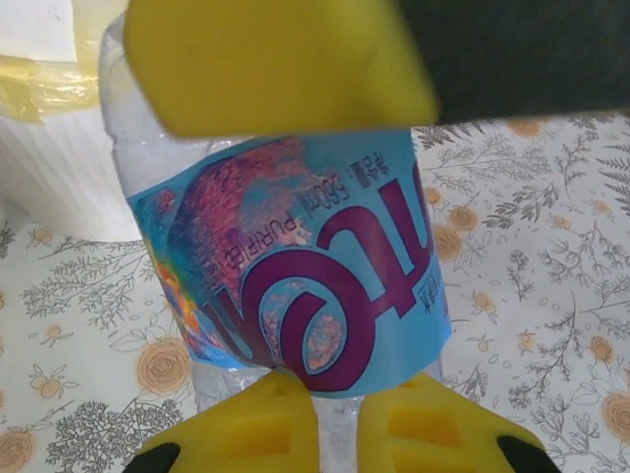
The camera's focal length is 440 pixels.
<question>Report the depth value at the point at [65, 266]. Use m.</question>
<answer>0.370 m</answer>
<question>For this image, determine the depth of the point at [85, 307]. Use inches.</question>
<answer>13.9 in</answer>
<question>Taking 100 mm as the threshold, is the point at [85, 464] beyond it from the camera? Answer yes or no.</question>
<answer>yes</answer>
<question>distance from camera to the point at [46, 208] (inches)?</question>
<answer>13.6 in</answer>
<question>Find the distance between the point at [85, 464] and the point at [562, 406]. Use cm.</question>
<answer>34.8 cm</answer>
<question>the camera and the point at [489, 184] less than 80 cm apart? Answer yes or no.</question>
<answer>yes</answer>
